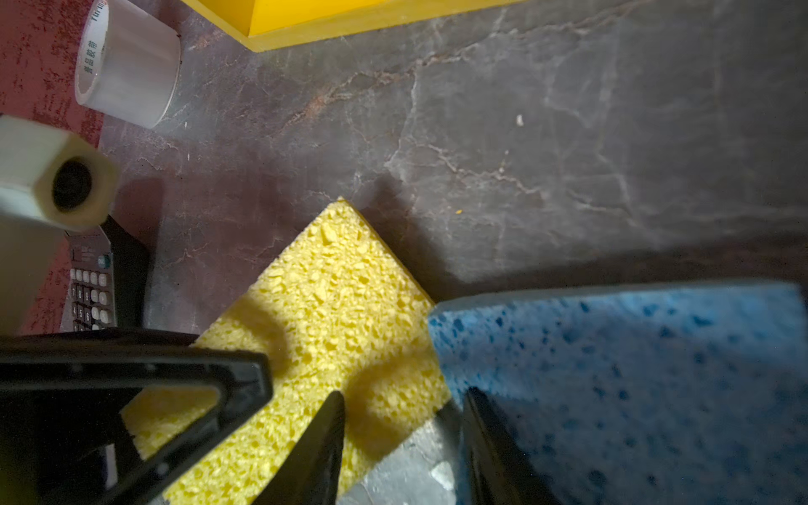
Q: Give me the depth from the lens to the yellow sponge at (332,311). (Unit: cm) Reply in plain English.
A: The yellow sponge at (332,311) sits about 10.6 cm away.
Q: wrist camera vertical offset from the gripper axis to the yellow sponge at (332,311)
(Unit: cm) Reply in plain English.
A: Go 1.9 cm up.
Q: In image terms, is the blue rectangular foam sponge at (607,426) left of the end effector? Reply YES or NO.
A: NO.
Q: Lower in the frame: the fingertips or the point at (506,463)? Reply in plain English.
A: The point at (506,463) is lower in the frame.
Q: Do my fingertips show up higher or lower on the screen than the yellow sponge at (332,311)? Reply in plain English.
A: The fingertips are lower in the photo.
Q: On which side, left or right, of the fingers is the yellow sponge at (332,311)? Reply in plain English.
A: left
